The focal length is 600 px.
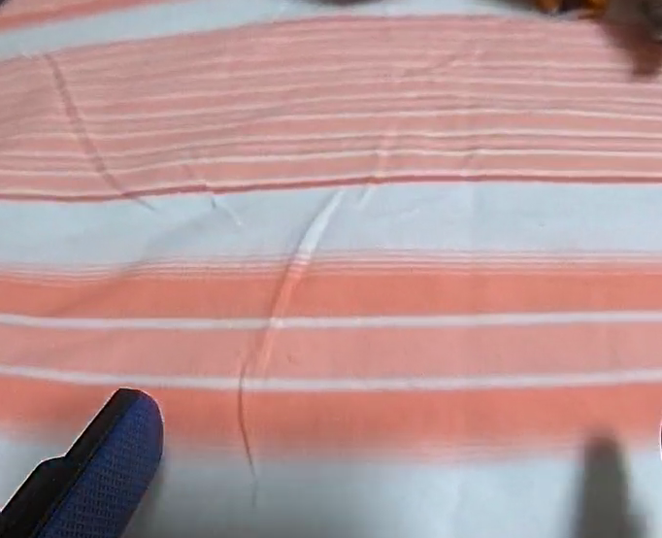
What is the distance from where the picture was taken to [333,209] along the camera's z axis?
16.4cm

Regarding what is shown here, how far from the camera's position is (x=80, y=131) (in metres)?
0.20

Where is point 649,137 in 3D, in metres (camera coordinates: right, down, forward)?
(0.099, -0.040, 0.163)

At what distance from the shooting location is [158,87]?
203 millimetres

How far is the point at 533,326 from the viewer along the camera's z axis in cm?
13.8

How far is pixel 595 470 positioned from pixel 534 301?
1.76 inches

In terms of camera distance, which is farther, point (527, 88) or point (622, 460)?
point (527, 88)

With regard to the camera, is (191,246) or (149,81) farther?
(149,81)

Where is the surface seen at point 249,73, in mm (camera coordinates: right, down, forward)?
(-30, -68, 201)

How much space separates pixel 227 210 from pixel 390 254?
49mm

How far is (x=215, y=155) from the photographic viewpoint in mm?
181

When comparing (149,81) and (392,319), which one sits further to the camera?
(149,81)

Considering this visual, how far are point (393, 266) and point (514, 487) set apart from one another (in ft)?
0.21

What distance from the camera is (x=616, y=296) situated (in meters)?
0.14

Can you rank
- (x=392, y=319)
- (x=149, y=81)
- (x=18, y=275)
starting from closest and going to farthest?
(x=392, y=319) < (x=18, y=275) < (x=149, y=81)

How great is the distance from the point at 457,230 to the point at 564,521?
0.259 feet

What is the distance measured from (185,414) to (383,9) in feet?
0.53

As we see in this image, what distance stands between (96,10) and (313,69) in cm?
12.3

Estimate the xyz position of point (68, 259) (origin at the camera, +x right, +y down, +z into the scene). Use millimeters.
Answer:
(-79, -2, 167)

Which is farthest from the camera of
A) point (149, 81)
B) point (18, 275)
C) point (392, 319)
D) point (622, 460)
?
point (149, 81)

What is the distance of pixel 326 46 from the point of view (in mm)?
204

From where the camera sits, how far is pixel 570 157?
0.16m

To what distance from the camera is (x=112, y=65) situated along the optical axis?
0.21 m
